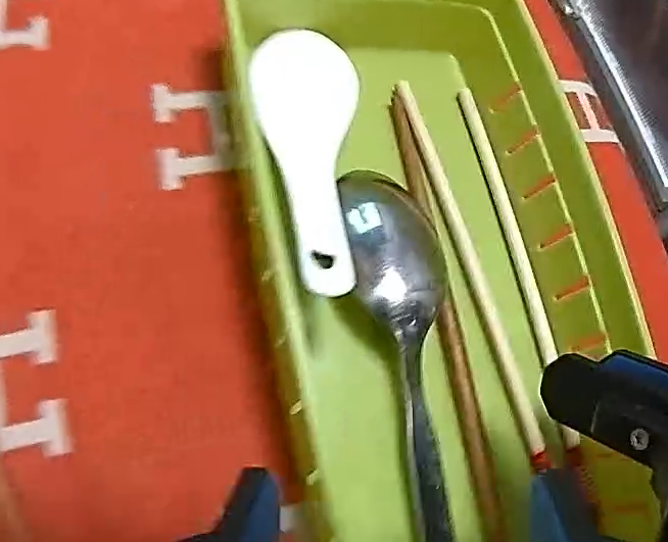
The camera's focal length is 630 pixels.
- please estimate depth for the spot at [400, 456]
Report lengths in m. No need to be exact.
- Roughly 0.20 m from the viewpoint.
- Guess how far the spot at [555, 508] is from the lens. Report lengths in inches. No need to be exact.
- It's 4 in away.
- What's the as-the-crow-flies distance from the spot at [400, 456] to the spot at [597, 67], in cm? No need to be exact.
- About 60 cm apart.
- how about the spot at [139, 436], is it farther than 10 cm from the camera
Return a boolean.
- True
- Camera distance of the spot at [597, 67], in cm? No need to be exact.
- Roughly 65 cm.
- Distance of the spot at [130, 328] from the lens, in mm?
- I'd say 189 mm.
